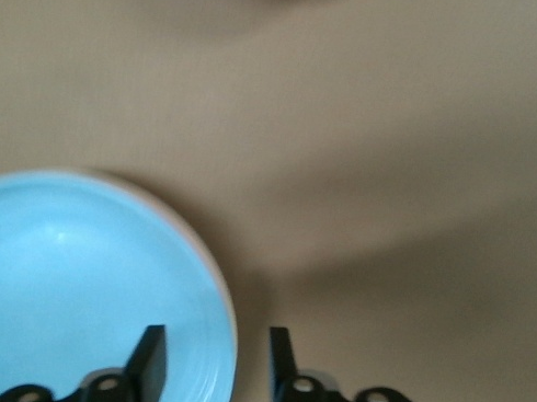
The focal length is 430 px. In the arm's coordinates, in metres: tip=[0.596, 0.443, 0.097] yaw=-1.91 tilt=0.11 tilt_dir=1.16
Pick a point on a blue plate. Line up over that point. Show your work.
Blue plate: pixel (33, 280)
Spot straight below the gripper: (246, 277)
Offset right in the picture: about -0.128 m
Offset up in the picture: about 0.000 m
Picture right, in the arm's axes = (cos(yaw), sin(yaw)) = (cos(-1.91), sin(-1.91)) = (-0.333, -0.943)
Picture up, in the arm's axes = (-sin(yaw), cos(yaw)) = (0.943, -0.333)
Move = offset right * picture right + offset up * picture up = -0.128 * (-0.333, -0.943) + 0.000 * (0.943, -0.333) = (0.043, 0.121) m
Target = tip + move = (0.596, 0.443) + (0.043, 0.121) = (0.639, 0.564) m
Distance to move = sqrt(0.043^2 + 0.121^2) = 0.128 m
Lined up already (within 0.02 m)? 0.128 >= 0.02, so no
